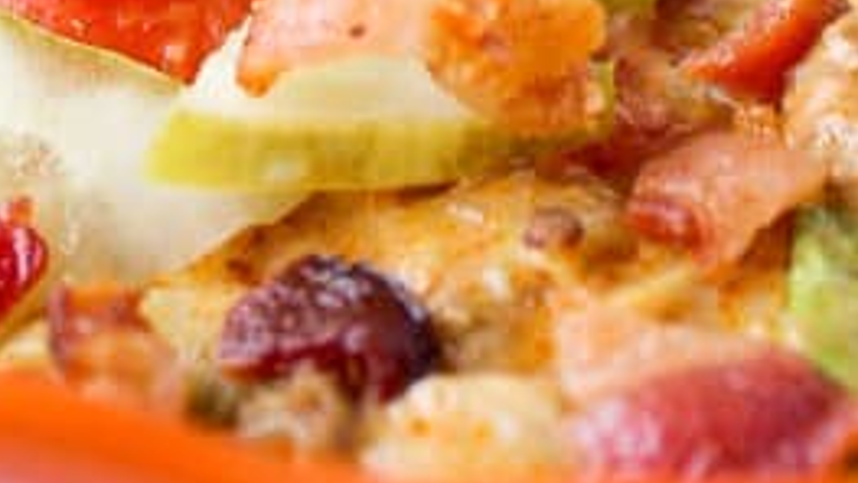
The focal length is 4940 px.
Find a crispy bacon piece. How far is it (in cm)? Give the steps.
Location: (442, 27)
Edges: (256, 4), (592, 57)
Apparent size = √((592 − 256)² + (57 − 4)²) = 340 px
Real size ≈ 2.4 cm
Distance from the camera = focal length × real size ÷ apparent size = 4940 × 2.4 ÷ 340 = 34.9 cm
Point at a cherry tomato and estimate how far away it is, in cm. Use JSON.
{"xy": [125, 11], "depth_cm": 35.6}
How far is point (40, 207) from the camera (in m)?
0.344
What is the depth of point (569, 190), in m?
0.348
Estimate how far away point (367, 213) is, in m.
0.348
